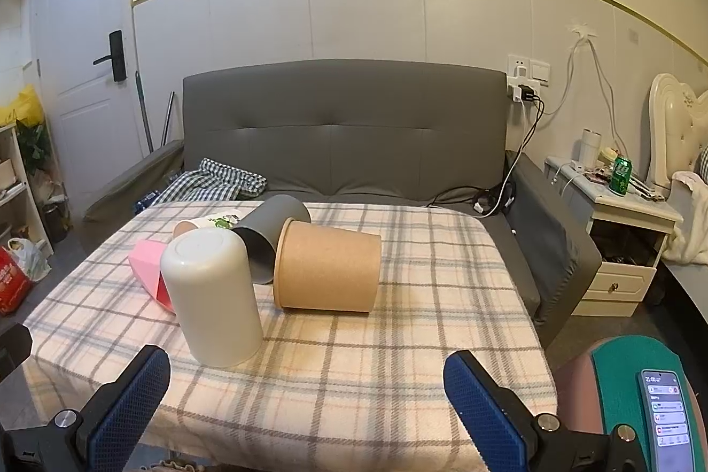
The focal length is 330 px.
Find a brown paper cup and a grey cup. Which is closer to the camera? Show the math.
Brown paper cup: pixel (327, 268), depth: about 27.2 cm
Grey cup: pixel (259, 229), depth: about 32.7 cm
Depths: 27.2 < 32.7
Answer: brown paper cup
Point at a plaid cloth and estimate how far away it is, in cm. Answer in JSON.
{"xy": [342, 400], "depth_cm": 22.8}
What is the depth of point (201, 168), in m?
1.13
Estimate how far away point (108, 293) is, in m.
0.35
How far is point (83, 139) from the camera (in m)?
1.43
